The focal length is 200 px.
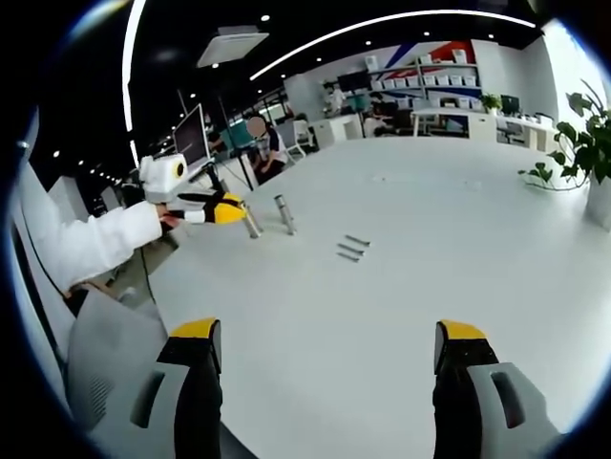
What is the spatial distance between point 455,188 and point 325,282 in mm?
365

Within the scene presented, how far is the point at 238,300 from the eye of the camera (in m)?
0.292

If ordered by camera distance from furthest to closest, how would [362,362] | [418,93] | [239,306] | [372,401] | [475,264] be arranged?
[418,93] > [239,306] > [475,264] > [362,362] > [372,401]

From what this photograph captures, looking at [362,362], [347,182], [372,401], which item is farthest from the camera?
[347,182]

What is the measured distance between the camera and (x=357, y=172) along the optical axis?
600 millimetres

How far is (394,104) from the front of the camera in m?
3.879

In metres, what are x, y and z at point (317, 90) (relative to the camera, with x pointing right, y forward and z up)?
(-0.009, 4.527, 3.908)

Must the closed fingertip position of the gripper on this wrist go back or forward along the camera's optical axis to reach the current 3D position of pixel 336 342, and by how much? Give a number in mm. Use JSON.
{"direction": "forward", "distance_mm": 74}

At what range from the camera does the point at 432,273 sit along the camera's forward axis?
0.234 metres

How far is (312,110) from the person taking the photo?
189.81 inches

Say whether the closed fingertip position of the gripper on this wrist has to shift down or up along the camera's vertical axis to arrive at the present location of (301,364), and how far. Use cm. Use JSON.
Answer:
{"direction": "down", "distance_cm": 7.8}

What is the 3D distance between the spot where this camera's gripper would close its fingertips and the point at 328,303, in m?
0.125

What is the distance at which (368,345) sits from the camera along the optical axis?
186mm

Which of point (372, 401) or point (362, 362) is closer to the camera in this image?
point (372, 401)

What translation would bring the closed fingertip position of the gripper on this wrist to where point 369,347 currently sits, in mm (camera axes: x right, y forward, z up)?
(50, 58, -55)

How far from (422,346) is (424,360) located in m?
0.017

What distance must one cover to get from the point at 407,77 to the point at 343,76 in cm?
184.7

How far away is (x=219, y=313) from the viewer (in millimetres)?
278

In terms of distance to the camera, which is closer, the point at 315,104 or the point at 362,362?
the point at 362,362

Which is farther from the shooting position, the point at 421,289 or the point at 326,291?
the point at 326,291

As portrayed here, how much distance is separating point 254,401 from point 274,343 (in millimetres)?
78

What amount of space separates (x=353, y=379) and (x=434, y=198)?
369 mm

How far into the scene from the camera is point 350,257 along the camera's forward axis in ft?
1.006

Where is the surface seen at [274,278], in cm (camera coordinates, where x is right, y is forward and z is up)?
(-6.9, 31.3, -7.0)

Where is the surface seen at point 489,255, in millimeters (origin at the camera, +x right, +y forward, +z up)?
(248, 216, -31)

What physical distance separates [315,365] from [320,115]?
5739 mm

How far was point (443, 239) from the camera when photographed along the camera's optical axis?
275mm
